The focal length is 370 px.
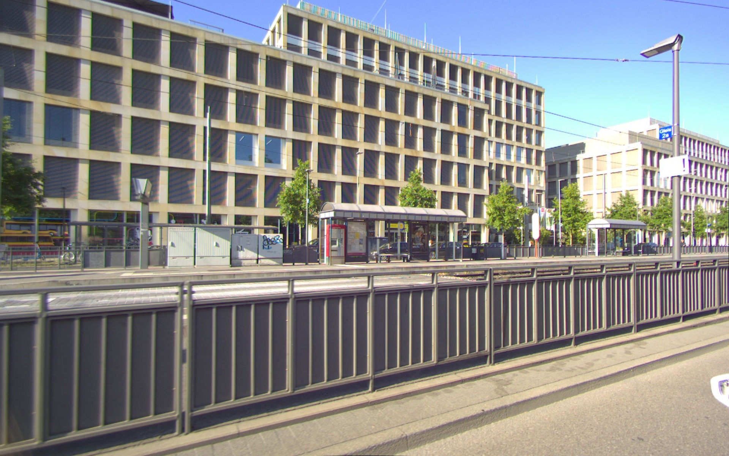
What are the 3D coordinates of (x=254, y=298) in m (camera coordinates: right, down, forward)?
(-2.84, 1.62, 9.40)

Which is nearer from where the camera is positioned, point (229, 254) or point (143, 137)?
point (229, 254)

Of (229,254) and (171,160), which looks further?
(171,160)

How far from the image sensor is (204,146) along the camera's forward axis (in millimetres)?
28561

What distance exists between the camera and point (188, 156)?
107 feet

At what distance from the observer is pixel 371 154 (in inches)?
1645

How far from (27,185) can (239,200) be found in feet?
49.2

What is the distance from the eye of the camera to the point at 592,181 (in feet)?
255

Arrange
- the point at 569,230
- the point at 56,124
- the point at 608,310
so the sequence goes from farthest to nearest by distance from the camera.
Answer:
the point at 569,230
the point at 56,124
the point at 608,310

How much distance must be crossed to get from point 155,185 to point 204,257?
19.1m

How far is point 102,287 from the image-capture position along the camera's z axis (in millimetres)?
10984

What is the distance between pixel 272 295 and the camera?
9.74 metres

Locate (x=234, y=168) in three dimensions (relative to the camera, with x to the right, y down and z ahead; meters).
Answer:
(-12.15, -5.49, 34.21)

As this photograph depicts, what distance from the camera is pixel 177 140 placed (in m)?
32.2

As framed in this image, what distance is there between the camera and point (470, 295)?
12.3 feet

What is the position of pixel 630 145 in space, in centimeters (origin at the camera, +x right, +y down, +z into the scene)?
(5011, -1560, 7107)

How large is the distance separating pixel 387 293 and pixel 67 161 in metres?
31.9

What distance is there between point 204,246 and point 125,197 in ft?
61.5

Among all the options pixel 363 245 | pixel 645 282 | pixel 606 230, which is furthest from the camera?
pixel 606 230

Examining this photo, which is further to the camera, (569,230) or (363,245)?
(569,230)

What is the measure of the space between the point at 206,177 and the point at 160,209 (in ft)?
19.8

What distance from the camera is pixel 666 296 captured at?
5891mm

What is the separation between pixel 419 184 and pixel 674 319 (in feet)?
101
